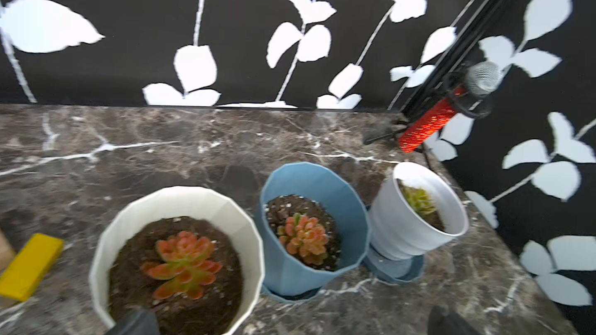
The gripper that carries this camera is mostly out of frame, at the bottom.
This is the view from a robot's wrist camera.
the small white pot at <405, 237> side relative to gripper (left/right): right
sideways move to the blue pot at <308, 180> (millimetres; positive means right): 23
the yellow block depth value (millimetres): 276
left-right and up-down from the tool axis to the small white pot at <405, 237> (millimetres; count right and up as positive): [168, -192]
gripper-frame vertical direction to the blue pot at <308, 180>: down
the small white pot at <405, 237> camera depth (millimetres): 413
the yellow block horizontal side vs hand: left
